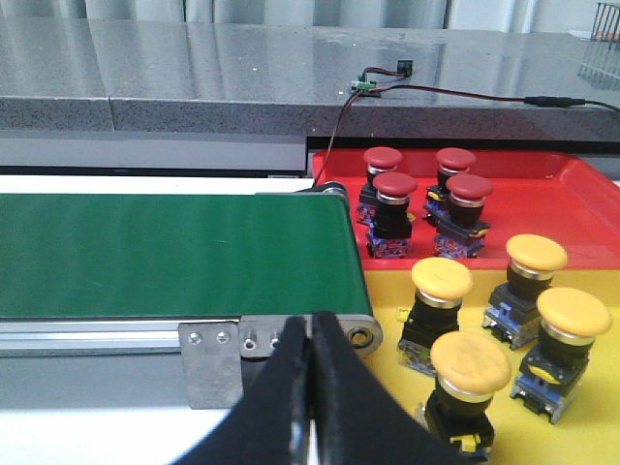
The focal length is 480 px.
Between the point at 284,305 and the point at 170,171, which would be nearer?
the point at 284,305

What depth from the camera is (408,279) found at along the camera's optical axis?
378 mm

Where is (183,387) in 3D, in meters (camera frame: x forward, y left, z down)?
(0.300, 0.077, 0.103)

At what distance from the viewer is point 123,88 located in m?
0.563

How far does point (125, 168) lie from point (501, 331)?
45.8 centimetres

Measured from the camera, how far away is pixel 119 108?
53.2 centimetres

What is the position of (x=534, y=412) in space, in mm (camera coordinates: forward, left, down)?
(300, -141, 119)

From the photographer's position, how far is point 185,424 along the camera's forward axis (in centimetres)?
29.2

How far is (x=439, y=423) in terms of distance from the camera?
0.251 meters

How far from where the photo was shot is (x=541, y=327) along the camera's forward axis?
283 mm

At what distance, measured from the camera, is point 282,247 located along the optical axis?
1.086 feet

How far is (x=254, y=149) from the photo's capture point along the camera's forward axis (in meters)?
0.579

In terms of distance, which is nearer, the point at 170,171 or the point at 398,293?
the point at 398,293

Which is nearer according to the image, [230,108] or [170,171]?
[230,108]

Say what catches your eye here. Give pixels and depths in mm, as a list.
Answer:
- red tray (591, 207): 528 mm

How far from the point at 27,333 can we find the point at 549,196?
53.4cm

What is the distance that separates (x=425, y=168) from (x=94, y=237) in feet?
1.303

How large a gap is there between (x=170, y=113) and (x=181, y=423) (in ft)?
1.162
